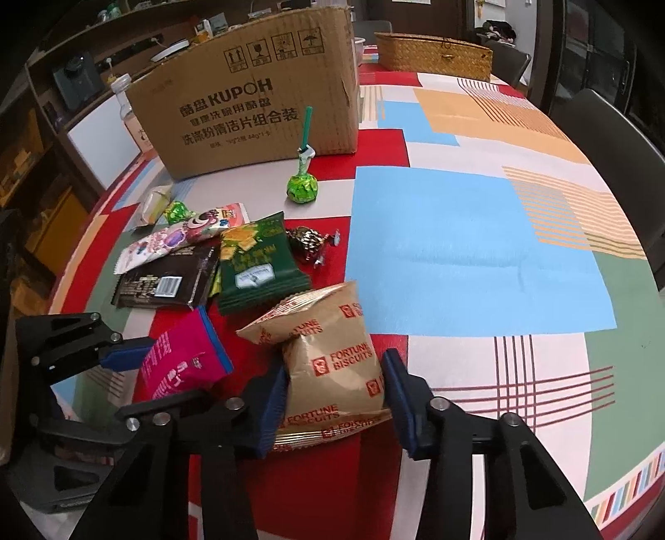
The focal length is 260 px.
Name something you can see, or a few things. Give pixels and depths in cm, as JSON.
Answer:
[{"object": "dark brown packet", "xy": [166, 283], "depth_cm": 16.2}, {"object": "green lollipop", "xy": [302, 185], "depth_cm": 18.4}, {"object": "brown cardboard box", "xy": [249, 96], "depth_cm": 16.9}, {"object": "pink-white candy packet", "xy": [183, 241], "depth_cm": 17.4}, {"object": "gold-wrapped candy", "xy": [310, 241], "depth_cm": 15.5}, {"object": "green cracker packet", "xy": [258, 266], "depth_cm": 14.0}]

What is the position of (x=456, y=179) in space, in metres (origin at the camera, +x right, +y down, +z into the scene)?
(0.107, -0.095, 0.196)

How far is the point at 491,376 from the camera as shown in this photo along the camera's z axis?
117 mm

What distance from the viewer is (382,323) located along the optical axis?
0.142 m

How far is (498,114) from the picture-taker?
27.0cm

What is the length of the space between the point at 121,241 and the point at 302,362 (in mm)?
297

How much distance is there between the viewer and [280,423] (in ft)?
0.315

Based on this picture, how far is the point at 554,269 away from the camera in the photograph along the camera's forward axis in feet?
0.458

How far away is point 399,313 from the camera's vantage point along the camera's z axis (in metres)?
0.143

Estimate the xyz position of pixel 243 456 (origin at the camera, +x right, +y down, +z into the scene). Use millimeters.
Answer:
(-29, 52, 62)

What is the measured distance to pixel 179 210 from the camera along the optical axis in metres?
0.203

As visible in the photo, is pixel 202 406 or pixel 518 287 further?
pixel 518 287

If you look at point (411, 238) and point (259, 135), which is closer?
point (411, 238)

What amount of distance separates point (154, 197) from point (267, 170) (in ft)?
0.445

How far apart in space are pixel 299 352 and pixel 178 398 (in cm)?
6.6

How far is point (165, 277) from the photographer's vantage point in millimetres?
165

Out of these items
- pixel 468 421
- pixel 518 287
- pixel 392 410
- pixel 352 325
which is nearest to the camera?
pixel 468 421

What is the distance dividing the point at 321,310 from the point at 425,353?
62 mm
